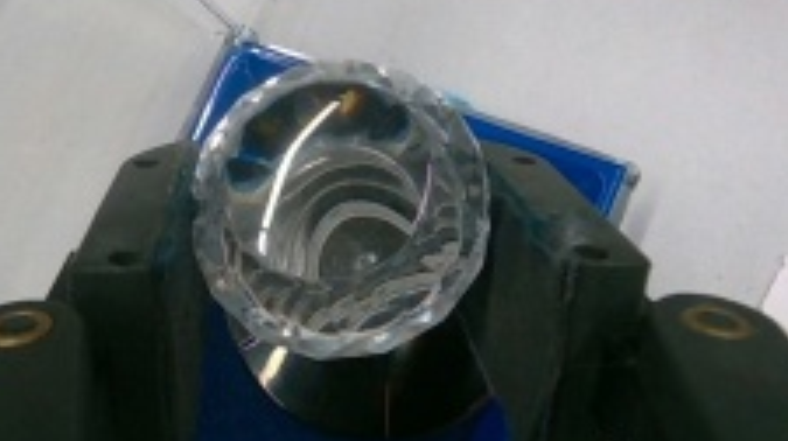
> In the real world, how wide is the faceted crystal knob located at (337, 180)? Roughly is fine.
Around 4 cm.
